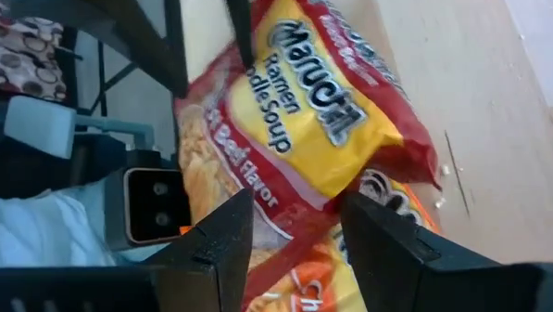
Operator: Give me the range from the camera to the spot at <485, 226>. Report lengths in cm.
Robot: 11.8
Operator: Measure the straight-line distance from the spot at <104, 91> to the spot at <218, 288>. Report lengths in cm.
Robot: 217.9
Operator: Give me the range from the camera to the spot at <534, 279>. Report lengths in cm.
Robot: 3.6
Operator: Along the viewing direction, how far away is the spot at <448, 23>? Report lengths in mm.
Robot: 132
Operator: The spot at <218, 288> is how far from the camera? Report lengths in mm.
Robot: 62
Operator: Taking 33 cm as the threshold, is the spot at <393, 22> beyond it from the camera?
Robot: no
